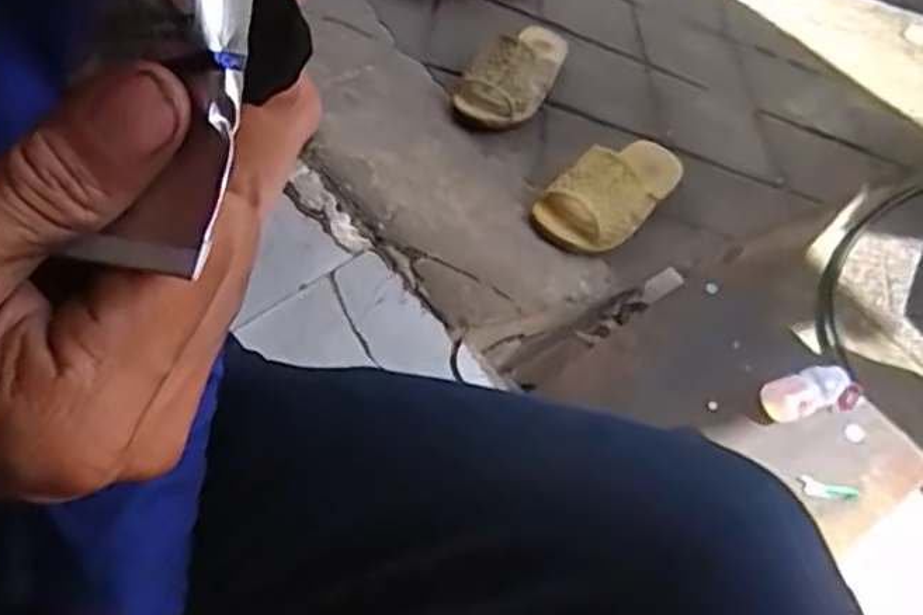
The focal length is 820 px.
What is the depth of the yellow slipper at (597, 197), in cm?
93.9
